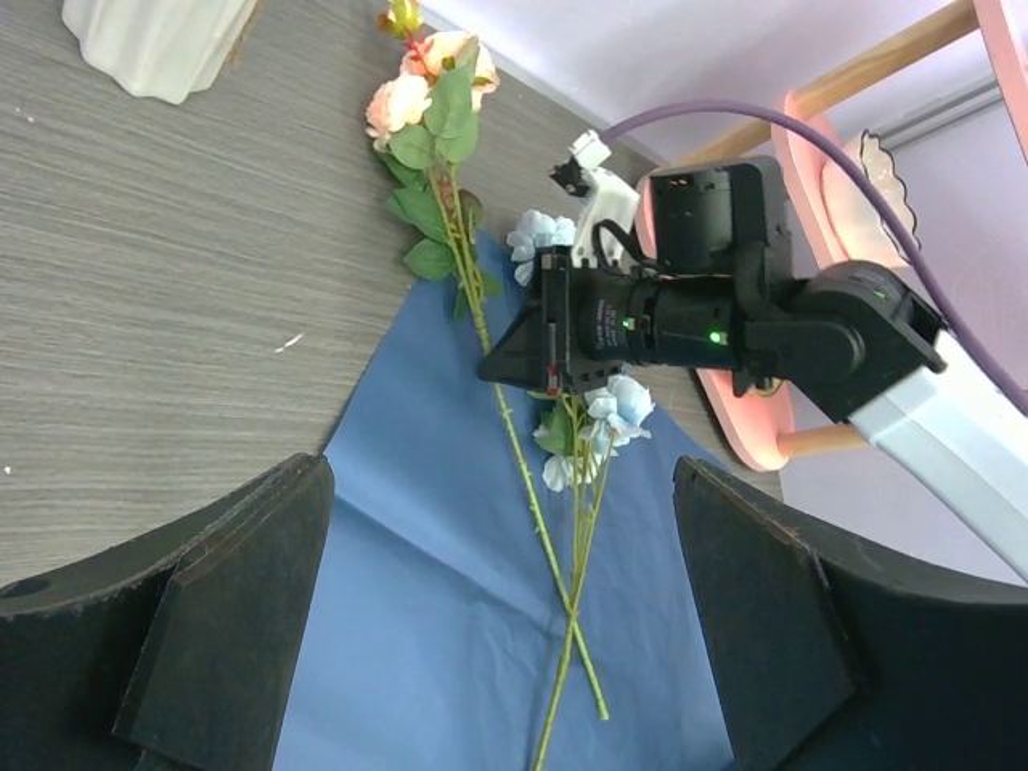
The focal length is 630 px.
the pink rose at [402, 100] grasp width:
1.4 in
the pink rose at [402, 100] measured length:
2.3 in
